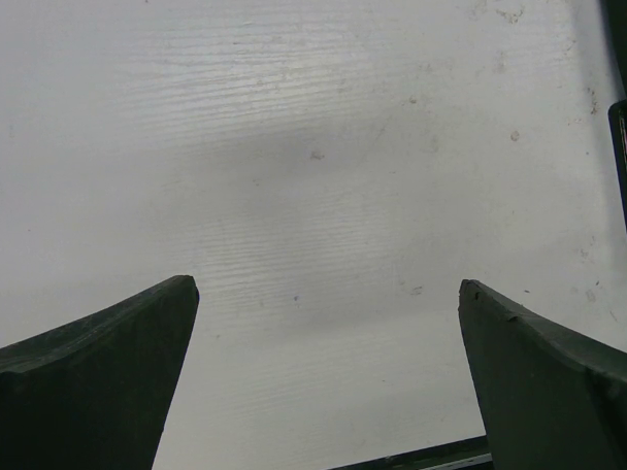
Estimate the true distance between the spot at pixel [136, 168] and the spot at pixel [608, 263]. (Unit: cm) 34.6 cm
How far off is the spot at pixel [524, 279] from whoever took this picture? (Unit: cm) 32.5 cm
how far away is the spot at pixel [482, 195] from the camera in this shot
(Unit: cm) 30.6 cm
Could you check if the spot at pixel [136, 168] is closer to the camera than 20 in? yes
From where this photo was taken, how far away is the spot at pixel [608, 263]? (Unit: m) 0.329 m
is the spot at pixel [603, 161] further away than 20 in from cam no
